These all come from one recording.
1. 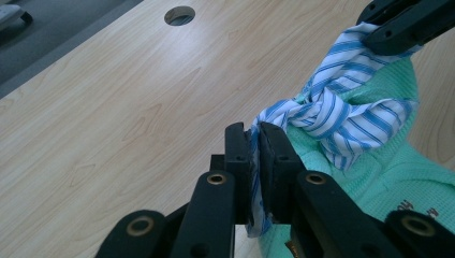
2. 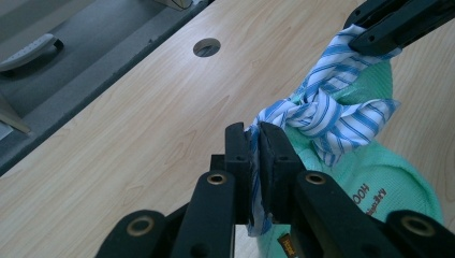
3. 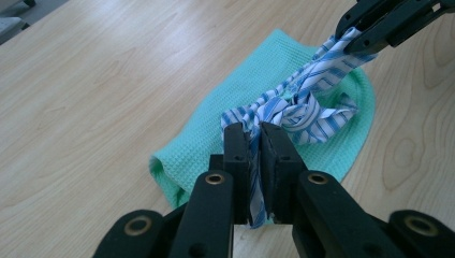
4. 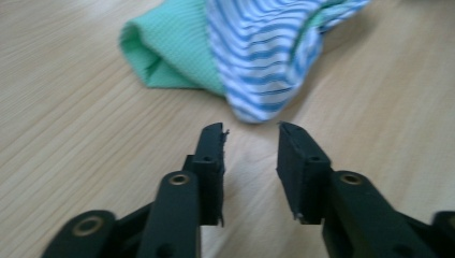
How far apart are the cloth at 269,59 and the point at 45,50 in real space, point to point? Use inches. The distance separating the cloth at 269,59 and the point at 45,50 is roughly 7.3 in.
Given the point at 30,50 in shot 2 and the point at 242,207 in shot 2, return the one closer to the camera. Comparing how far the point at 30,50 in shot 2 and the point at 242,207 in shot 2 are from the camera, the nearer is the point at 242,207 in shot 2.
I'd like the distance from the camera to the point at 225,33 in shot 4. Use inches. The distance between the camera and the point at 225,33 in shot 4 comes out to 6.6 in.
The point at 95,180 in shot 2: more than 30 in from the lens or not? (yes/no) No
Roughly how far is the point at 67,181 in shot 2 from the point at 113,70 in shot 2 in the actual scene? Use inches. The actual distance between the point at 67,181 in shot 2 and the point at 113,70 in shot 2 is close to 43.1 in.
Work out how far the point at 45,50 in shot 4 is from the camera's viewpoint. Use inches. Judging by eye, the point at 45,50 in shot 4 is 7.7 in from the camera.
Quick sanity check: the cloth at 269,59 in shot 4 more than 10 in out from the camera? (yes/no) No
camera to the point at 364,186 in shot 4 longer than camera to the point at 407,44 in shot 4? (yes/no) No
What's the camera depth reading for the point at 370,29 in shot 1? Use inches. The camera sees the point at 370,29 in shot 1 at a depth of 4.9 in.
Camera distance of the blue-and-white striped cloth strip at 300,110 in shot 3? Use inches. The blue-and-white striped cloth strip at 300,110 in shot 3 sits 5.1 in from the camera.
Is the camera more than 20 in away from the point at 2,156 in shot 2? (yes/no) Yes
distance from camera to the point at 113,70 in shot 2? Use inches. Measured from the camera, the point at 113,70 in shot 2 is 49.4 in away.
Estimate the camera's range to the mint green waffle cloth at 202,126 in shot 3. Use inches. From the lens, the mint green waffle cloth at 202,126 in shot 3 is about 7.0 in away.
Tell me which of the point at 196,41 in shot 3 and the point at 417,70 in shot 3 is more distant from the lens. As for the point at 196,41 in shot 3 and the point at 417,70 in shot 3, the farther away is the point at 196,41 in shot 3.
